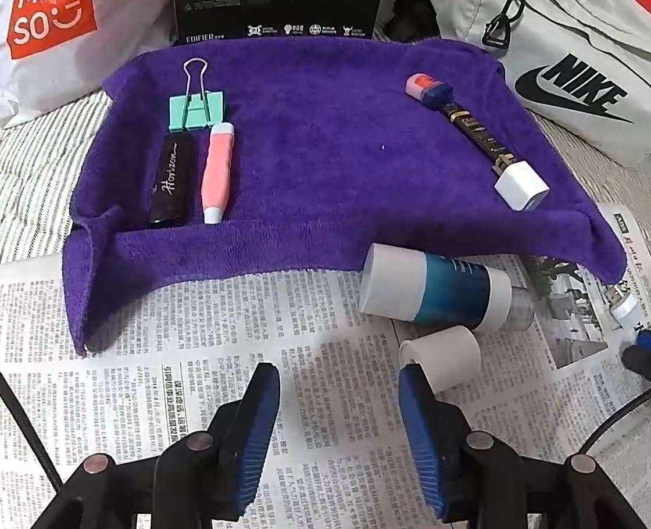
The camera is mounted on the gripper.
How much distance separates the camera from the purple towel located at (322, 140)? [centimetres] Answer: 24.5
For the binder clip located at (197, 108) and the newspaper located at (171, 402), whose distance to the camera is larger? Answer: binder clip
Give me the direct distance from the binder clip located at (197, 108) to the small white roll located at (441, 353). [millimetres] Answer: 230
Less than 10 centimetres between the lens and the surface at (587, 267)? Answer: no
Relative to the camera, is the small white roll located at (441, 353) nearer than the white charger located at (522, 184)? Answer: yes
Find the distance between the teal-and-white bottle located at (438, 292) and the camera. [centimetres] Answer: 16.2
